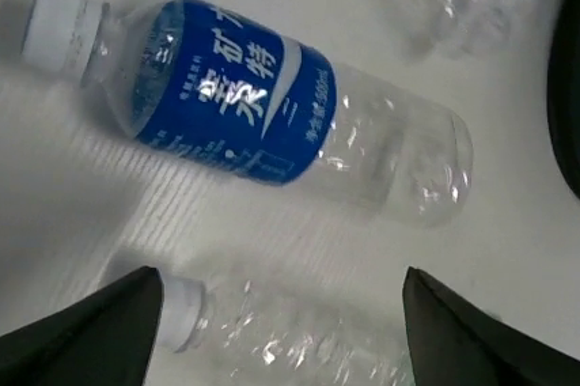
> How far in front of the tool tip does the white cap at x=65, y=18 sit along the approach axis, ignoring sideways offset? I need it in cm.
8
> Say whether the arm needs to shift left or right to align with the white cap at x=65, y=18.
left
